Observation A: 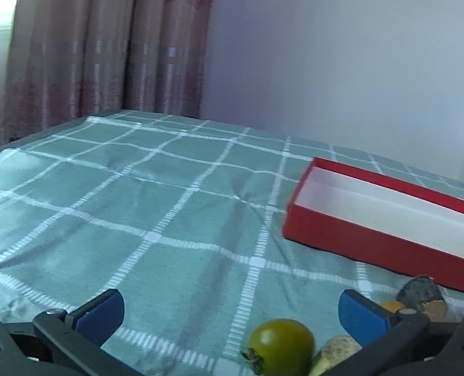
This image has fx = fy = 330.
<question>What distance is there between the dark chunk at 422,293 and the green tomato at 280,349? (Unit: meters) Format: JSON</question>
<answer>{"value_m": 0.119}</answer>
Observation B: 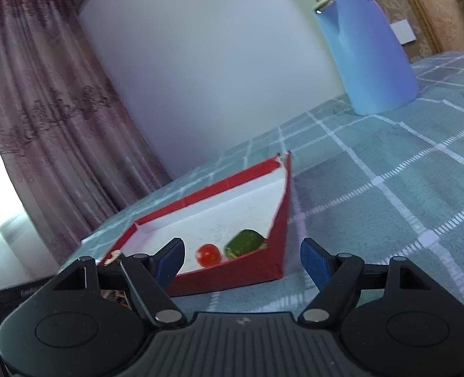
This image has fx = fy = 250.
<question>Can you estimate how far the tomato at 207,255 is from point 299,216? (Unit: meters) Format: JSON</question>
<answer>{"value_m": 0.103}</answer>
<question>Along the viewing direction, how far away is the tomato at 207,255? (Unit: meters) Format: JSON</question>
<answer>{"value_m": 0.248}</answer>
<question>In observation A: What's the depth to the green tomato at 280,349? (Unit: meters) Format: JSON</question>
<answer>{"value_m": 0.143}</answer>
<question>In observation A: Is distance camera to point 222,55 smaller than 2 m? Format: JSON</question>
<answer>{"value": true}</answer>
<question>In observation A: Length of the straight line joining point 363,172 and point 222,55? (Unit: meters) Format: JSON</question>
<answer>{"value_m": 1.036}</answer>
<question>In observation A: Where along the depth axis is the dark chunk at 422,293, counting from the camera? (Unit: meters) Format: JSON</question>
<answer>{"value_m": 0.190}</answer>
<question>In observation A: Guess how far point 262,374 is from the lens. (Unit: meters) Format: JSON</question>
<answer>{"value_m": 0.144}</answer>
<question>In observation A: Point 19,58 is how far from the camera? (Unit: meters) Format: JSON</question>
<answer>{"value_m": 0.629}</answer>
